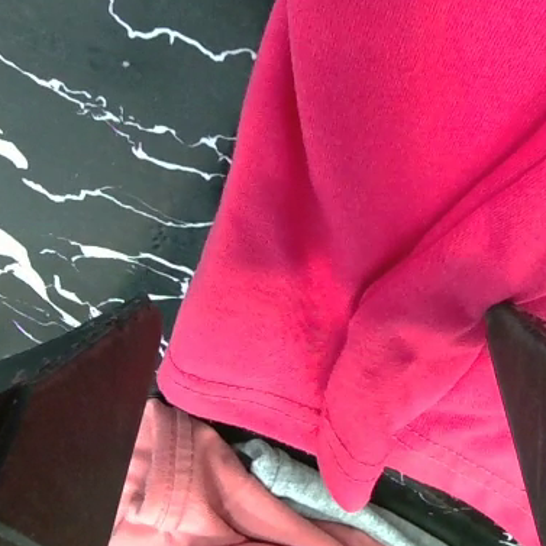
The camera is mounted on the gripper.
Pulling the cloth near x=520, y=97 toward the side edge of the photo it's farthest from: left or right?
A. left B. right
A
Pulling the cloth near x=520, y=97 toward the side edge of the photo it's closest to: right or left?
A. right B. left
A
